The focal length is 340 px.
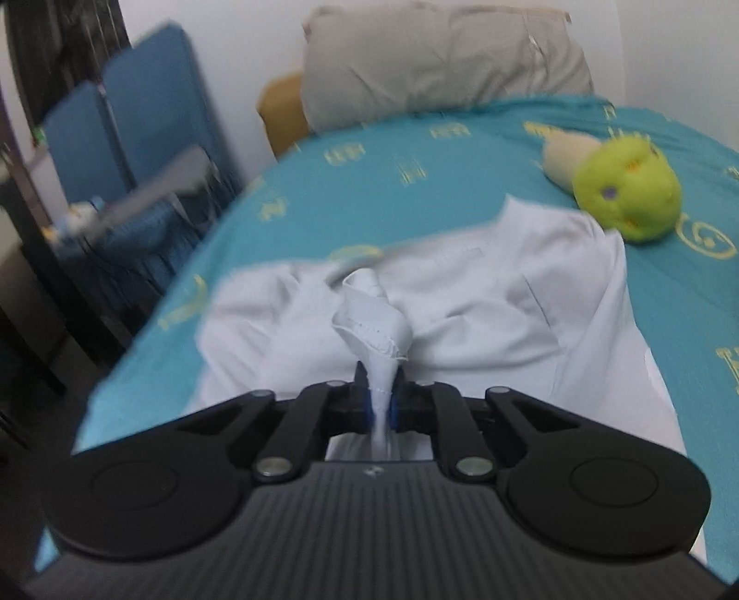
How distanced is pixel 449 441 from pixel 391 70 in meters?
0.75

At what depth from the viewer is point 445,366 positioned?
163mm

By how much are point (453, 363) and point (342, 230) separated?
0.25m

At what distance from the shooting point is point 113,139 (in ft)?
2.87

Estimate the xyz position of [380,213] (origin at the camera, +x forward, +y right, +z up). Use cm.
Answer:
(38.6, 0.6, 8.4)

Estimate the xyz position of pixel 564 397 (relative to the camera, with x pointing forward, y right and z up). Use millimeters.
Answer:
(145, 93, -54)

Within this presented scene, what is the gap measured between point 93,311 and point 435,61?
88.6 centimetres

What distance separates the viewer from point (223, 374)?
20.7cm

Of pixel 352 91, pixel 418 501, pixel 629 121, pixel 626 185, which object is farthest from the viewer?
pixel 352 91

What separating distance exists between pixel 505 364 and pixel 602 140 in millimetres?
519

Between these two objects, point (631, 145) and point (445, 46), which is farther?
point (445, 46)

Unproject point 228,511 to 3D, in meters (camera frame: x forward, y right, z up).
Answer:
(0.042, -0.023, -0.035)

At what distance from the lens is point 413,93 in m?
0.64

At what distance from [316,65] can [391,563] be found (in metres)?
0.85

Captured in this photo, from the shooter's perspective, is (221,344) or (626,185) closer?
(221,344)

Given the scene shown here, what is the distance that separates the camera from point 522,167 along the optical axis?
16.26 inches

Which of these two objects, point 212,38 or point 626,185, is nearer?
point 626,185

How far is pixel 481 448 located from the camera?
6.2cm

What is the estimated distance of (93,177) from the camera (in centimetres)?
90.6

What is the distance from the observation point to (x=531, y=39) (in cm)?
55.1

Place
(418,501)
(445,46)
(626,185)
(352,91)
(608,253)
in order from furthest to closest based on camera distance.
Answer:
(352,91), (445,46), (626,185), (608,253), (418,501)

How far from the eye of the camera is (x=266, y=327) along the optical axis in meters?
0.23

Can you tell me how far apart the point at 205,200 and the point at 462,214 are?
654 mm
